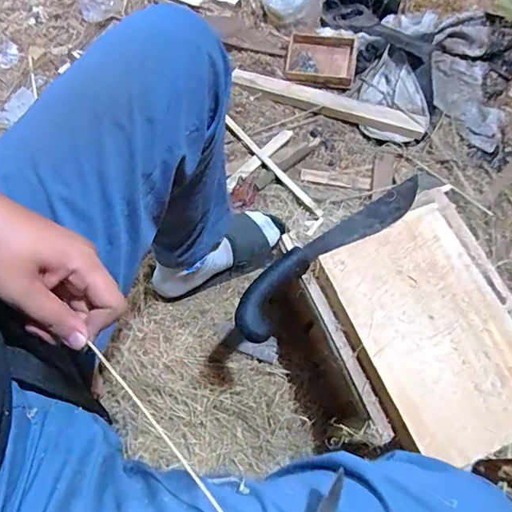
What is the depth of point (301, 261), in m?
0.628
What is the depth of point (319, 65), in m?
1.085
